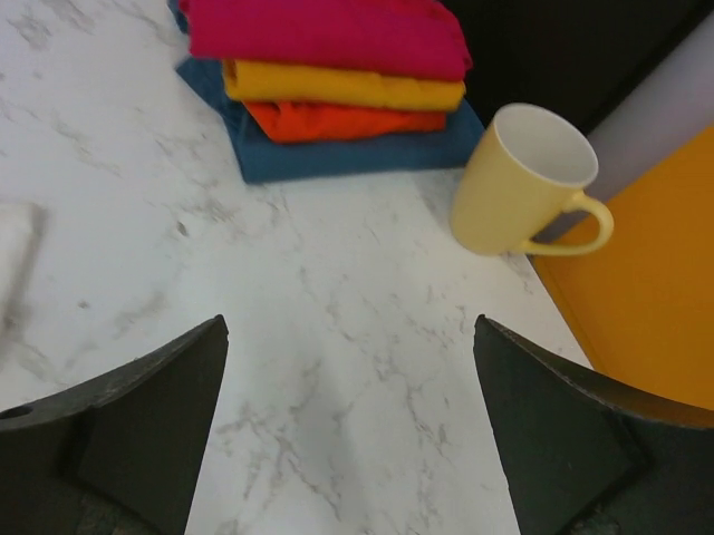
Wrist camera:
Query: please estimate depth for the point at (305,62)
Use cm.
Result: 32.6 centimetres
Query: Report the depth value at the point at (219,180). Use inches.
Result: 13.6 inches
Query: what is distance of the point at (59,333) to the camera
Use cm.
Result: 25.4 centimetres
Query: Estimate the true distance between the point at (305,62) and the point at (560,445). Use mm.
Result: 315 millimetres
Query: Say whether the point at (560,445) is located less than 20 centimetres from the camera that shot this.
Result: yes
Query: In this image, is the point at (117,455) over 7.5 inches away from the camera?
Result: no
